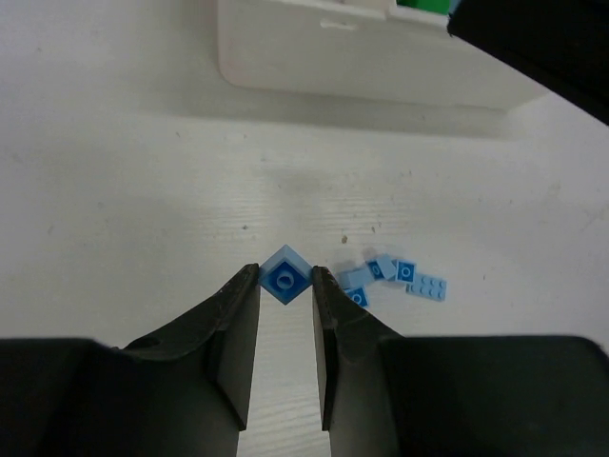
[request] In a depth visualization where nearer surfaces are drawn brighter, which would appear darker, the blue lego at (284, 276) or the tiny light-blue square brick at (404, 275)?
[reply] The tiny light-blue square brick
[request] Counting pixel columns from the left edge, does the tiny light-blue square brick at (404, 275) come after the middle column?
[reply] Yes
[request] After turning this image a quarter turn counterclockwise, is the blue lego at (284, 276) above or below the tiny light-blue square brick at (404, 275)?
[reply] Below
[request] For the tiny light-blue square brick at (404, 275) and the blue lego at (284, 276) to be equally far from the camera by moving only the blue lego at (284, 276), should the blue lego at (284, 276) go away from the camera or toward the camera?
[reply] Away from the camera
